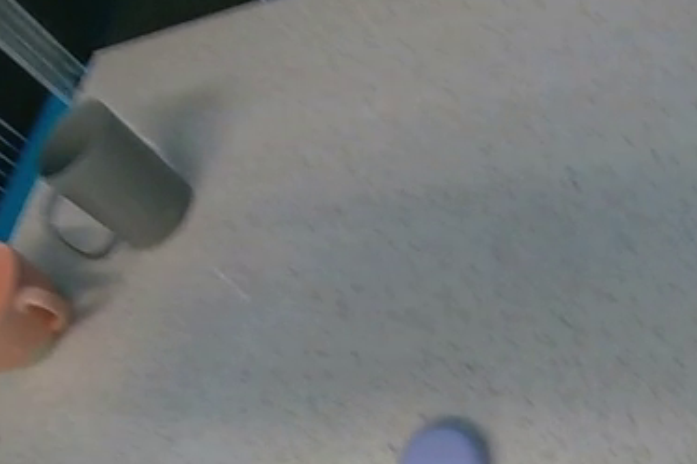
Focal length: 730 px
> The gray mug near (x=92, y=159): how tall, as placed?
4.5 inches.
